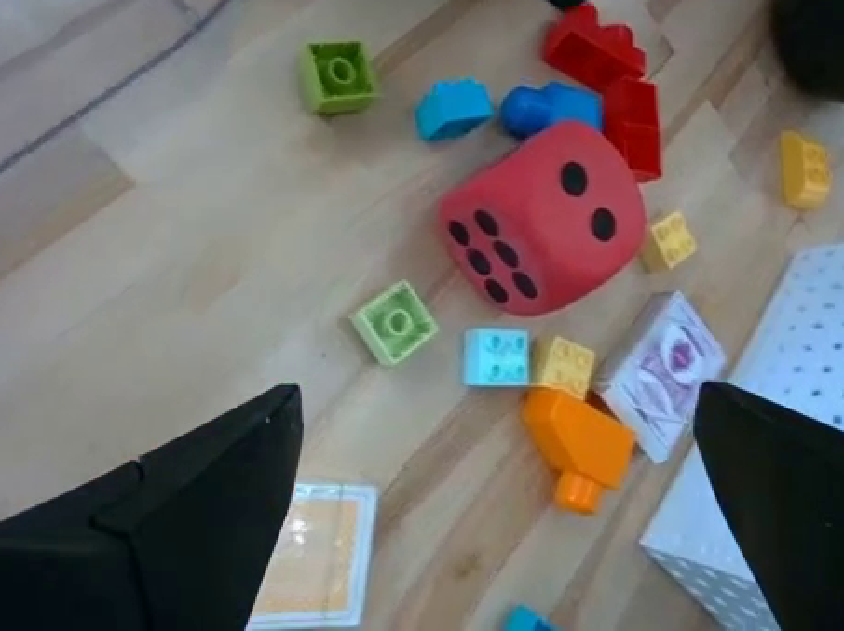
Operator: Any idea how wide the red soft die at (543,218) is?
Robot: 105 millimetres
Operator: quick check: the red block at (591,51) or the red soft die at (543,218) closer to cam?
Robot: the red soft die
